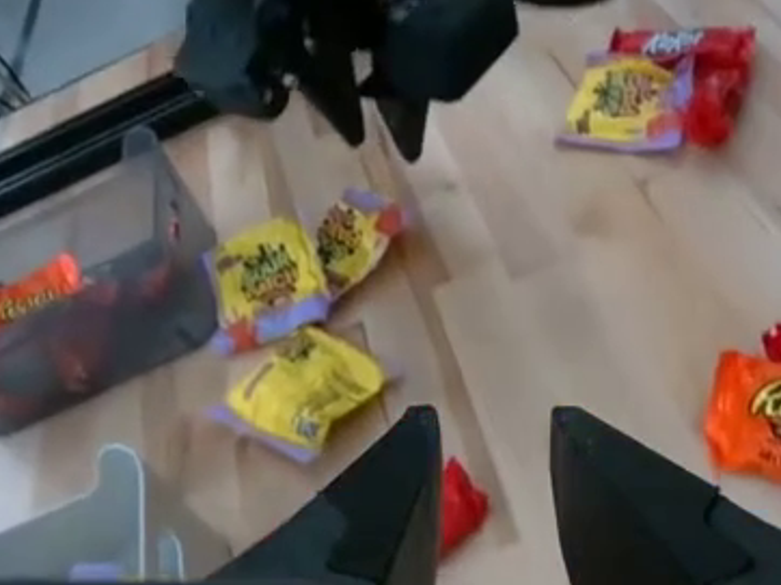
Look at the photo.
Tell me the width of the yellow packet at (262, 264) in the real world.
approx. 6.8 centimeters
